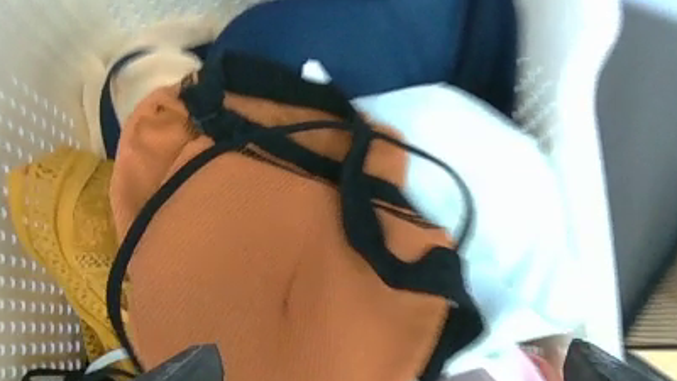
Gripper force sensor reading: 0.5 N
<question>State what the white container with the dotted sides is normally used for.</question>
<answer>Holding laundry or other household items</answer>
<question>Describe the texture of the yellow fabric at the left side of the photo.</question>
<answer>Lacy, with small openwork holes</answer>
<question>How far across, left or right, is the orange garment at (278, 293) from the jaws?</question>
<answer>left: 4.2 centimeters</answer>
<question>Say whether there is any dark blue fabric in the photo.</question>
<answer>Yes, there is dark blue fabric near the top.</answer>
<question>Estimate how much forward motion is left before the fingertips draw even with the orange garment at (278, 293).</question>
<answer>approx. 7.3 centimeters</answer>
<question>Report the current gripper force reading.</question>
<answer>The gripper force sensor reads 0.5 N.</answer>
